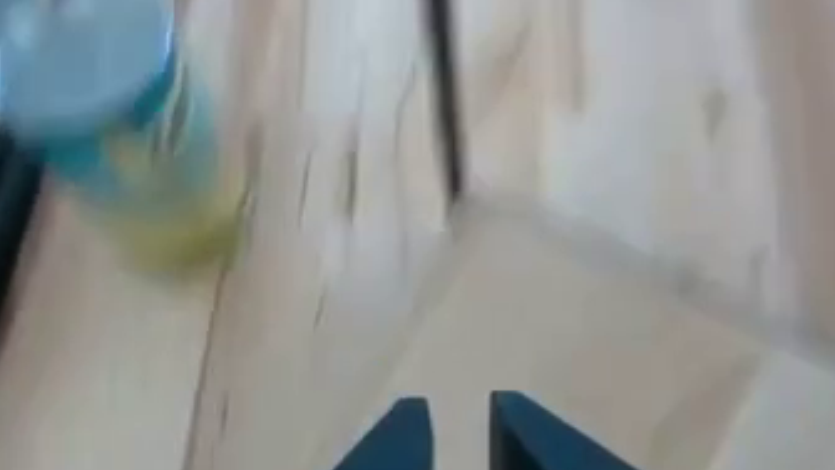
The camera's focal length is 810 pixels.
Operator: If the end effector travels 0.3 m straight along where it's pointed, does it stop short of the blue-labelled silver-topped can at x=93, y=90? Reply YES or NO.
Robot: NO
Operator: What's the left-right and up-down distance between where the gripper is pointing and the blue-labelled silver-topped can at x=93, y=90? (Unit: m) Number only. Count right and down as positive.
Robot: (-0.105, -0.027)
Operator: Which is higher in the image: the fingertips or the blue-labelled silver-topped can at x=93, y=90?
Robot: the blue-labelled silver-topped can at x=93, y=90
